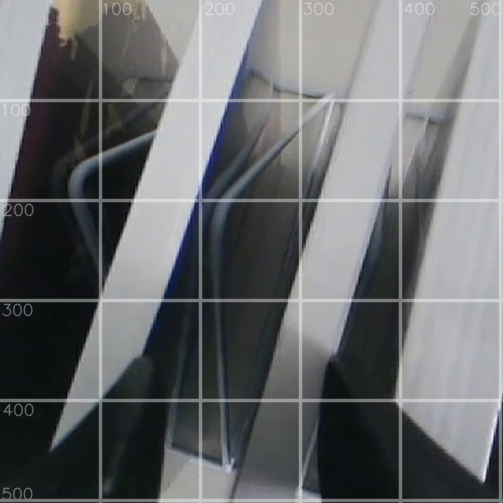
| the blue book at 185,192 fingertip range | 4.4 centimetres |
